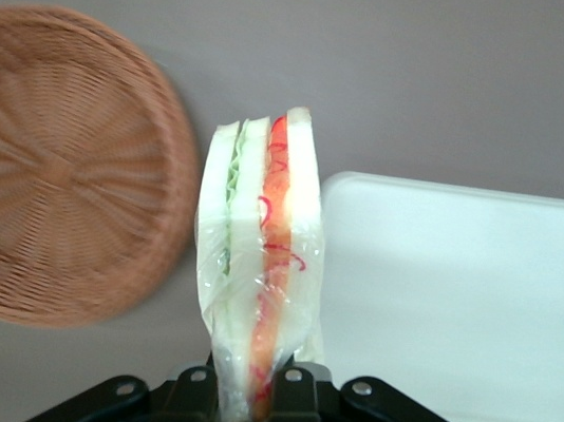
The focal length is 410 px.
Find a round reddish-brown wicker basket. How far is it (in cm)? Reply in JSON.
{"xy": [73, 165], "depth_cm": 41.0}
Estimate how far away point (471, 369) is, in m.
0.44
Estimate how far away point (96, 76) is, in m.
0.40
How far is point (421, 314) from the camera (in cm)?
43.6
